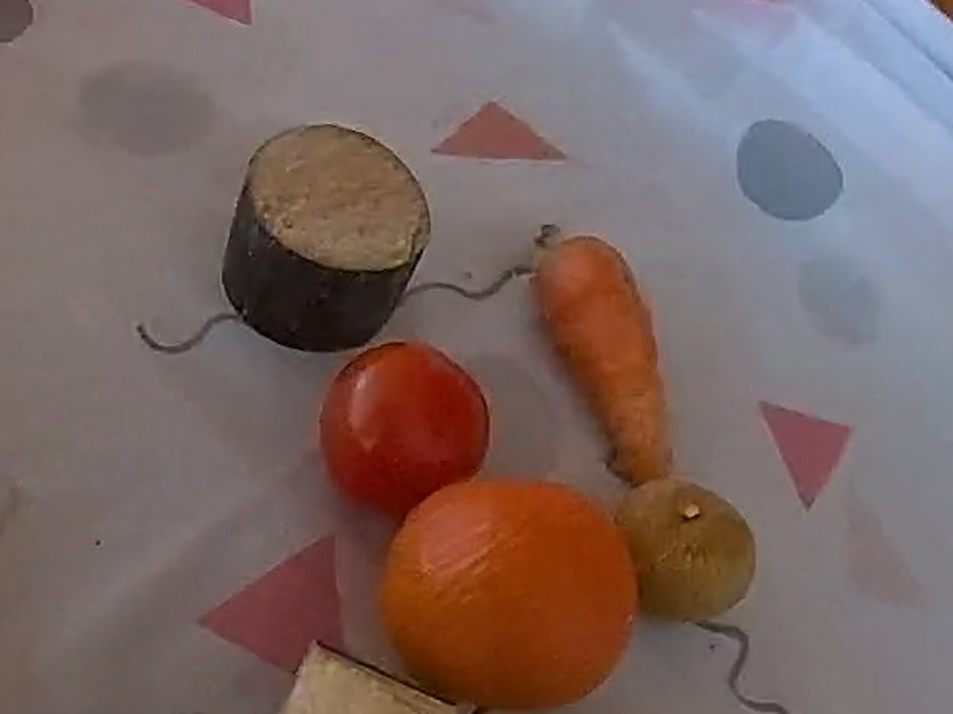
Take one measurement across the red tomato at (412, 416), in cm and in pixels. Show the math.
True size ≈ 2.9 cm
Edge pixels: (328, 466), (474, 380)
Size in the image = √((474 − 328)² + (466 − 380)²) = 169 px
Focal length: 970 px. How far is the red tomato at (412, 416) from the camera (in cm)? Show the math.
Distance = focal length × true size / size in the image = 970 × 2.9 / 169 = 16.6 cm
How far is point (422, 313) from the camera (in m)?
0.196
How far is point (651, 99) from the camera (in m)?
0.242
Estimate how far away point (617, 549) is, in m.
0.142
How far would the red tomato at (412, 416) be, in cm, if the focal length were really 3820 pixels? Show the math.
Distance = focal length × true size / size in the image = 3820 × 2.9 / 169 = 65.6 cm
